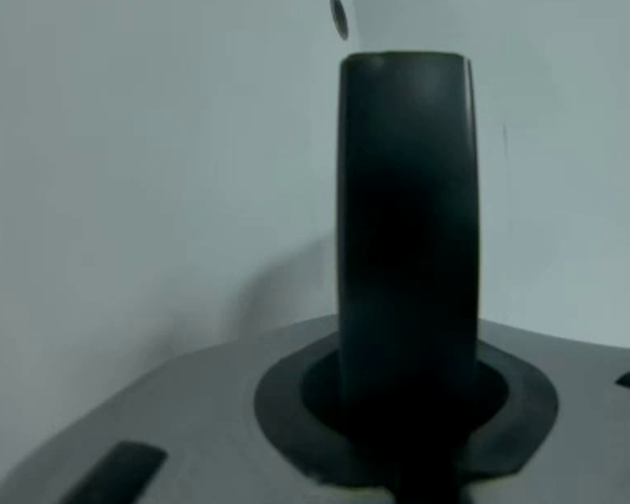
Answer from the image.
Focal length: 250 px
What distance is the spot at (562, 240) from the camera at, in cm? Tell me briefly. The distance between the lens and the spot at (562, 240) is 49.4 cm.
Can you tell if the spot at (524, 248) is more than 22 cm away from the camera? Yes.
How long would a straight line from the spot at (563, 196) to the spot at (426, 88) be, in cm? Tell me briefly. Straight-line distance, the spot at (563, 196) to the spot at (426, 88): 74.8 cm.
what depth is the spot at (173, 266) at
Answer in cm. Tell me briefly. The distance from the camera to the spot at (173, 266) is 12.5 cm.
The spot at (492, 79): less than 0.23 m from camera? No.
